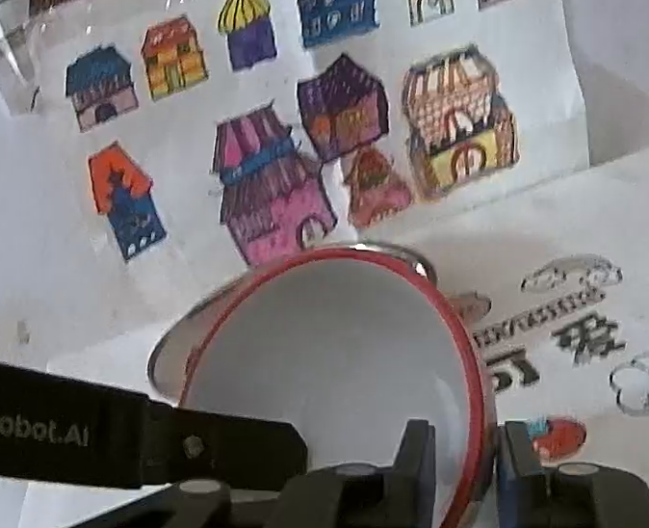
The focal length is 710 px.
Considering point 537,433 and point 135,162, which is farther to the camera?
point 135,162

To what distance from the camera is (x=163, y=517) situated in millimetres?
86

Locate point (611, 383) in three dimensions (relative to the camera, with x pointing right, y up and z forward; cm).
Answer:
(13.4, -5.7, 31.3)

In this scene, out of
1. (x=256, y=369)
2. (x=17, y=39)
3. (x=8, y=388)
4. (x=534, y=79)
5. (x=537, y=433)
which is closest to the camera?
(x=8, y=388)

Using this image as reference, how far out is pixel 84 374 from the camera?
19.37 inches

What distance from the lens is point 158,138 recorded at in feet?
1.61

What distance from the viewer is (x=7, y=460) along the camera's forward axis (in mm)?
111

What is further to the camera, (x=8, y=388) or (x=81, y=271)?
(x=81, y=271)

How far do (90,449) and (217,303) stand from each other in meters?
0.34

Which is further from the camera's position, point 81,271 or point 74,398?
point 81,271

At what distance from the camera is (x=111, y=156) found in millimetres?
489

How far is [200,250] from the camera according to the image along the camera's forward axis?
0.53 metres

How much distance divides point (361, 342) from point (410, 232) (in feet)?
1.20

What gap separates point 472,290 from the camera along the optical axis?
17.02 inches

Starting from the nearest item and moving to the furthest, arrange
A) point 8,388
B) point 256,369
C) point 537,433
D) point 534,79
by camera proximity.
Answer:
point 8,388
point 256,369
point 537,433
point 534,79

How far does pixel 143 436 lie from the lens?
136 mm

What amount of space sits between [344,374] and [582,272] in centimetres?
27.3

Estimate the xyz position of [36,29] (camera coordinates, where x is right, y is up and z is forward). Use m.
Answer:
(-0.205, 0.158, 0.448)

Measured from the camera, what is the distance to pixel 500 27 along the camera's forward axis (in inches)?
19.63

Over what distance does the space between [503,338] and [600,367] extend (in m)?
0.06

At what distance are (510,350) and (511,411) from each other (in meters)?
0.05

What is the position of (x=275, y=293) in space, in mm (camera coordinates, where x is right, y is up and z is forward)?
(-12, -7, 178)
